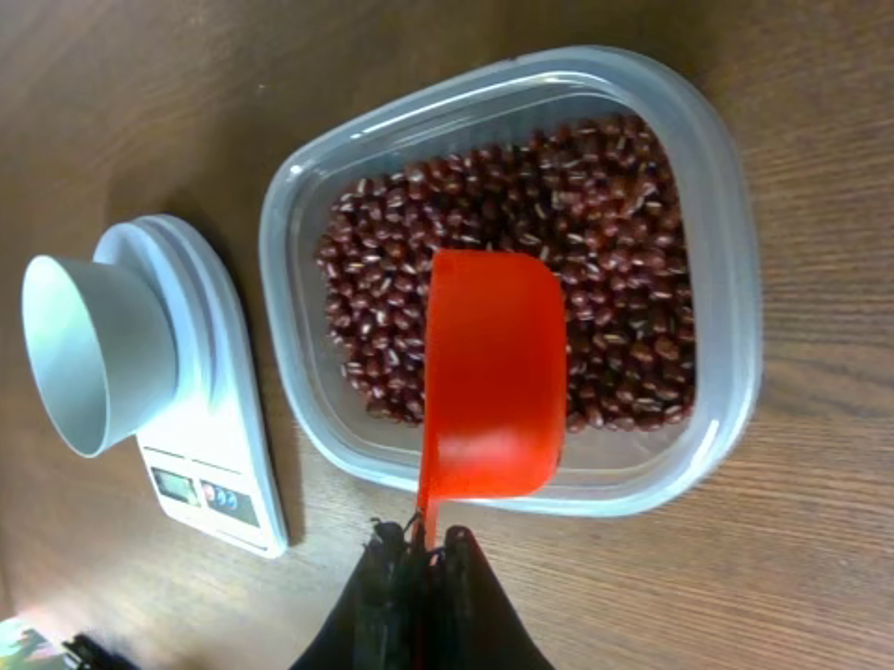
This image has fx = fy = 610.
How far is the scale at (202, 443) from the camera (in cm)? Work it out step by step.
Real size ≈ 22.2 cm
Edges: (151, 216), (229, 542)
Size in the image = √((229 - 151)² + (542 - 216)²) = 335 px
Distance from the camera = focal length × real size / size in the image = 610 × 22.2 / 335 = 40.4 cm
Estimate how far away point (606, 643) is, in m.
0.248
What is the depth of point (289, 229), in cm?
21.8
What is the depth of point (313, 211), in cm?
21.8
